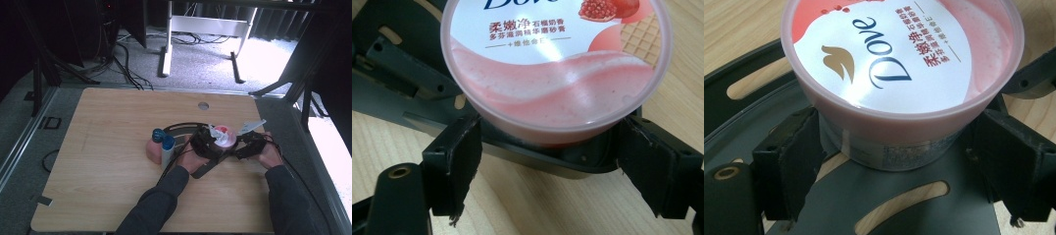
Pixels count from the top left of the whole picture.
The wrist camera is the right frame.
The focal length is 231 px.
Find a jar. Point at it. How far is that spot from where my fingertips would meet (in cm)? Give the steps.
Where the fingertips would meet: at (896, 131), depth ≈ 11.4 cm
Jar: at (901, 56), depth ≈ 7.3 cm
Ahead = object depth − fingertip depth = 7.3 − 11.4 = -4.1 cm
Right of the fingertips ≈ -0.2 cm
Down from the fingertips ≈ -2.6 cm
Straight-line distance = √(ahead² + right² + down²) = √((-4.1)² + (-0.2)² + (-2.6)²) = 4.9 cm
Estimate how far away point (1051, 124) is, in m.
0.150
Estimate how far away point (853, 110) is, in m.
0.064
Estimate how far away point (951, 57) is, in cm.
8.5
